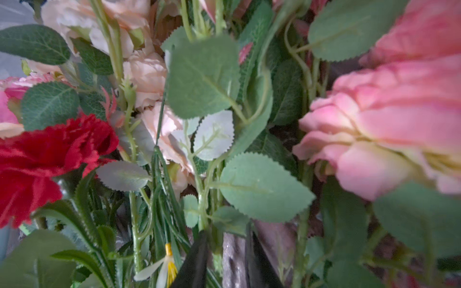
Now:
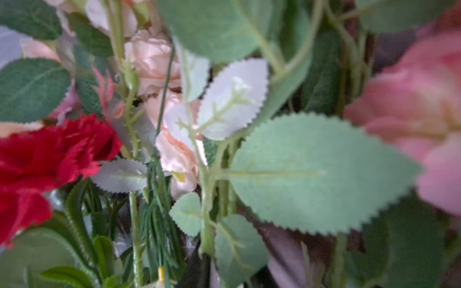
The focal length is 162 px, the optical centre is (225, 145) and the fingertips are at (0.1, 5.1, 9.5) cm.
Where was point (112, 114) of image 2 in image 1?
[114, 124]
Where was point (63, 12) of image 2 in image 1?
[70, 38]
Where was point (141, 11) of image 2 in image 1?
[137, 35]
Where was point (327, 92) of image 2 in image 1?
[291, 106]
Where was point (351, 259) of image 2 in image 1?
[315, 242]
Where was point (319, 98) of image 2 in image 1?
[285, 111]
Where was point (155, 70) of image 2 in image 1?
[150, 86]
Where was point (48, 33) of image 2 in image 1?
[59, 58]
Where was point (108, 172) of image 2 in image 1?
[110, 171]
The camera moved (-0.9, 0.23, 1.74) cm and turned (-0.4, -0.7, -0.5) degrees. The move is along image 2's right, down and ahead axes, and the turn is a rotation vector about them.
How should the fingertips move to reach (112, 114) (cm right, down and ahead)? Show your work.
Match in image 1: (114, 124)
Lens distortion: small
Without the rotation = (114, 124) rotated by (0.4, 0.7, 0.5) degrees = (117, 122)
Disparity in y = 122 - 114 = 8 px, too small to triangulate
Estimated depth ≈ 9.2 cm
Right of the camera ≈ -6.4 cm
Down from the camera ≈ -1.6 cm
From the fingertips = (right, down, depth) - fingertips = (-6.4, -1.6, 9.2) - (0.1, 5.1, 9.5) = (-6.5, -6.7, -0.3) cm
Would the fingertips close on that exact spot? no
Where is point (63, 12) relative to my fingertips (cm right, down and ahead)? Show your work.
Match in image 1: (70, 38)
Lens distortion: small
Without the rotation = (70, 38) rotated by (0.4, 0.7, 0.5) degrees = (74, 36)
Disparity in y = 36 - 12 = 24 px
Pixels from centre = 36 - 145 = -109 px
Depth = (focal length · move down - pixels from centre · move ahead) / disparity = (162 · 0.23 - (-109) · 1.74) / 24 = (37.26 - (-189.66)) / 24 = 226.92 / 24 = 9.5 cm
Right of the camera ≈ -9.4 cm
Down from the camera ≈ -7.3 cm
From the fingertips = (right, down, depth) - fingertips = (-9.4, -7.3, 9.5) - (0.1, 5.1, 9.5) = (-9.5, -12.4, 0.0) cm
Would the fingertips close on that exact spot? no
